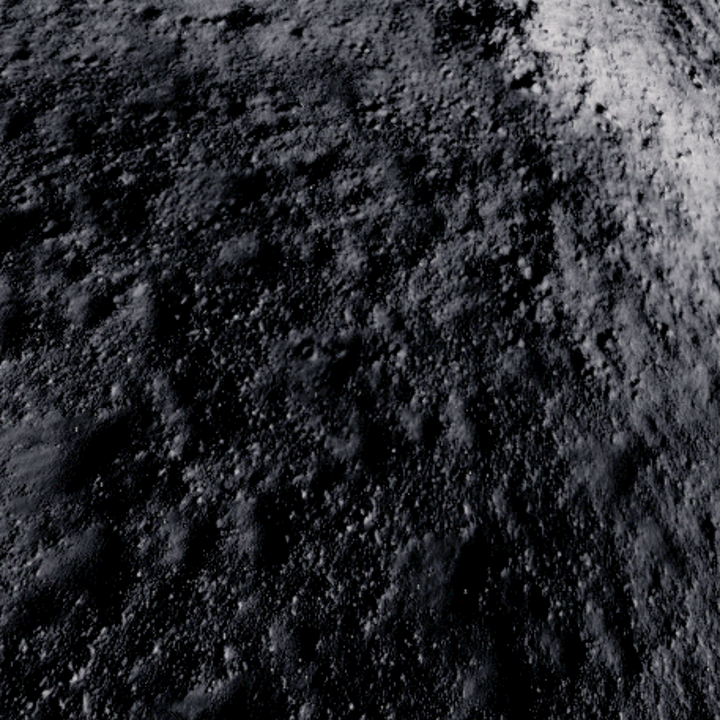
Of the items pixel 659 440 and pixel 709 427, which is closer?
pixel 659 440

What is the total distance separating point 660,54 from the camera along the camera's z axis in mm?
26806

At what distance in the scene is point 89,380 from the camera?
7.71 metres

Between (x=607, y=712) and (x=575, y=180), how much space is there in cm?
1314

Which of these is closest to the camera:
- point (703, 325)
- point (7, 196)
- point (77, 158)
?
point (7, 196)

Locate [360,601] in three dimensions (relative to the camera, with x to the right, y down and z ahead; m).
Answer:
(0.01, 3.50, 7.04)

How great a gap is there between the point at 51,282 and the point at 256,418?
12.9 ft

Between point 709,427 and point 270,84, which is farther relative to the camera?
point 270,84

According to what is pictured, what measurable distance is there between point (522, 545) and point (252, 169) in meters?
8.94

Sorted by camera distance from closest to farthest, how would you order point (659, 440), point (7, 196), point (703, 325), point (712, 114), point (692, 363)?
point (7, 196) < point (659, 440) < point (692, 363) < point (703, 325) < point (712, 114)

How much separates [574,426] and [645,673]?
169 inches

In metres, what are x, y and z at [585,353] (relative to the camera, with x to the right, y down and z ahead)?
(4.96, -0.10, 11.01)

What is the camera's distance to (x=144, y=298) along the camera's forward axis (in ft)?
28.4

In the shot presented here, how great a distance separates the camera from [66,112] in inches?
397

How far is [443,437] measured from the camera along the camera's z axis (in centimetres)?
882

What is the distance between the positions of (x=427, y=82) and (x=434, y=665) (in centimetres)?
1432

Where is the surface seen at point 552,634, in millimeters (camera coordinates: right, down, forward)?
(2989, 4268, 7455)

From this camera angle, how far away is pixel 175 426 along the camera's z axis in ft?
25.2

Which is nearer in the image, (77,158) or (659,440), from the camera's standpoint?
(77,158)

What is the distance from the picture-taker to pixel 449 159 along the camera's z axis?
13087 millimetres

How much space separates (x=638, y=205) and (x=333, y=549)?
1410cm

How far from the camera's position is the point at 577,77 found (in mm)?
18950

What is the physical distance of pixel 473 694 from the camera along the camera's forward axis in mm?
6744
